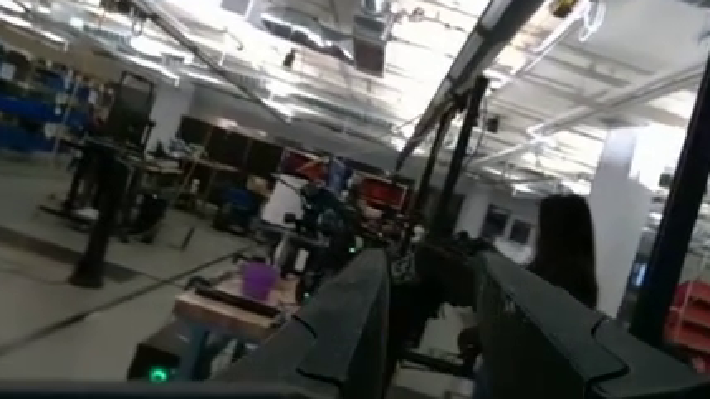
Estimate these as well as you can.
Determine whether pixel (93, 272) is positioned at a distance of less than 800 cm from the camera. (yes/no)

yes

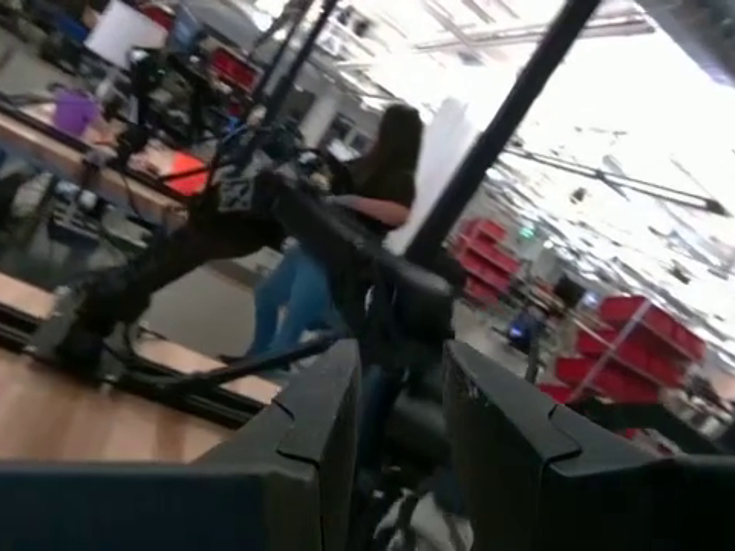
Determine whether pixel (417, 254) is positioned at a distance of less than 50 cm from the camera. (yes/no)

no

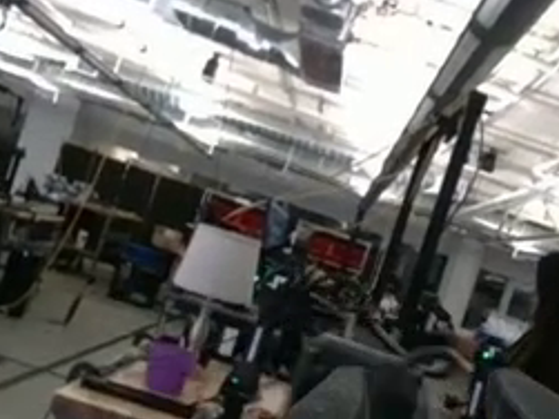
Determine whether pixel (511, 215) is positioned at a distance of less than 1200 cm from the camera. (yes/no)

yes

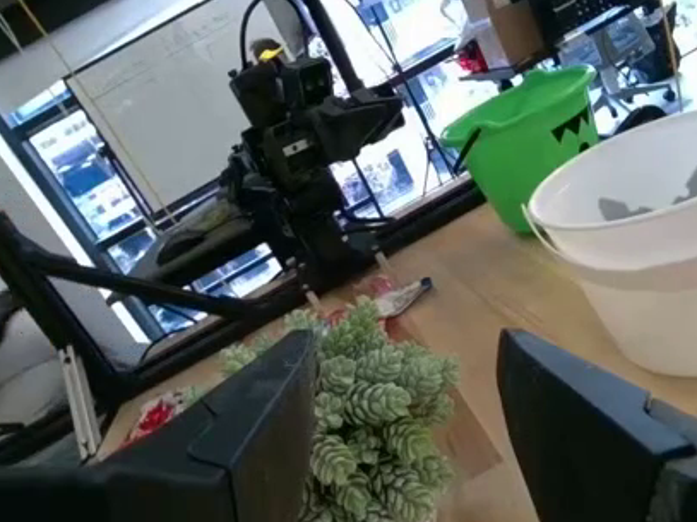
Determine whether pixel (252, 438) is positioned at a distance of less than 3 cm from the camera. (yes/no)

no

